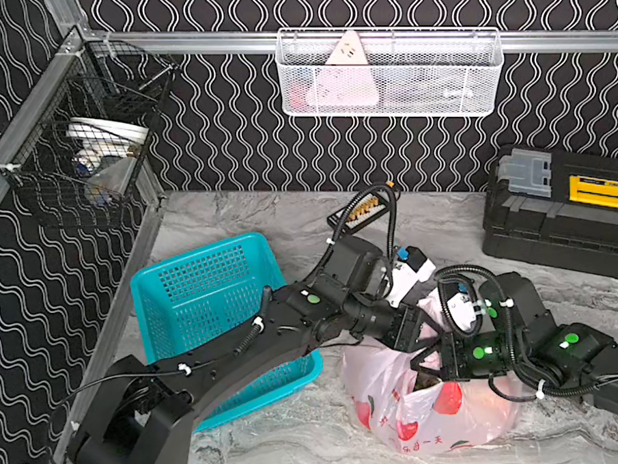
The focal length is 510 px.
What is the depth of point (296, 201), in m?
1.22
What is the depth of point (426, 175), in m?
1.24
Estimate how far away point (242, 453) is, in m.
0.86
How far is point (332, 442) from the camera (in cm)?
86.5
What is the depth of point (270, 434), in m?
0.88
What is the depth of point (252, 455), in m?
0.86
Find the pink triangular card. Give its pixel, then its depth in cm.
(330, 86), 88.9 cm
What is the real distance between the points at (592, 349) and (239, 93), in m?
0.84
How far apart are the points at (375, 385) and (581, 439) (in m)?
0.37
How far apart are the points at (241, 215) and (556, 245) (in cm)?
69.9
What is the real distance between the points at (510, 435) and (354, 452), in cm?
26.8
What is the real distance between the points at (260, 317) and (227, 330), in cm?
3.7
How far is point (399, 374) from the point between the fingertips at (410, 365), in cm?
3.4
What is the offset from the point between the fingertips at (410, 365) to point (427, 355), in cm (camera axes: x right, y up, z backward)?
2.4, 2.0, 2.2
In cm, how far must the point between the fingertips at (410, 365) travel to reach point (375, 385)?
7.3
